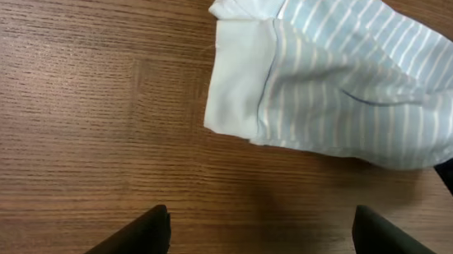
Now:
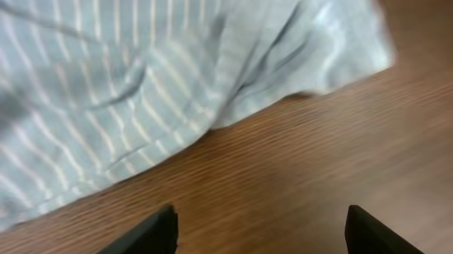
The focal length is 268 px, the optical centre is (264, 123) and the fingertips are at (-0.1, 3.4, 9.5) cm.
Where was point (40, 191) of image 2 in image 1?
[289, 132]
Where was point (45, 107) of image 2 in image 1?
[335, 83]
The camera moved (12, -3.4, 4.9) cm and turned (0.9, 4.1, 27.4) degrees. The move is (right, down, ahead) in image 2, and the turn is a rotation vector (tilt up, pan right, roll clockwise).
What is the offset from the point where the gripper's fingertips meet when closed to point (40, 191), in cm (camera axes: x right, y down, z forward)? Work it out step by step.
In image 1: (289, 132)
Lens distortion: small
Without the rotation = (289, 132) rotated by (-0.9, -4.1, -27.4) degrees = (273, 128)
Disparity in x = 273 - 40 = 233 px
Pixels from centre = 273 - 264 = 9 px
Depth = (focal length * move right - pixels from centre * move ahead) / disparity = (268 * 12 - 9 * 4.9) / 233 = (3216 - 44.1) / 233 = 3171.9 / 233 = 13.6 cm
Right of the camera = (x - centre x) * depth / focal length = (40 - 264) * 13.6 / 268 = -11.4 cm
Down from the camera = (y - centre y) * depth / focal length = (191 - 123) * 13.6 / 268 = 3.5 cm
Offset = (right, down, depth) - fingertips = (-11.4, 3.5, 13.6) - (-0.1, 3.4, 9.5) = (-11.3, 0.1, 4.1) cm
Between the fingers? no
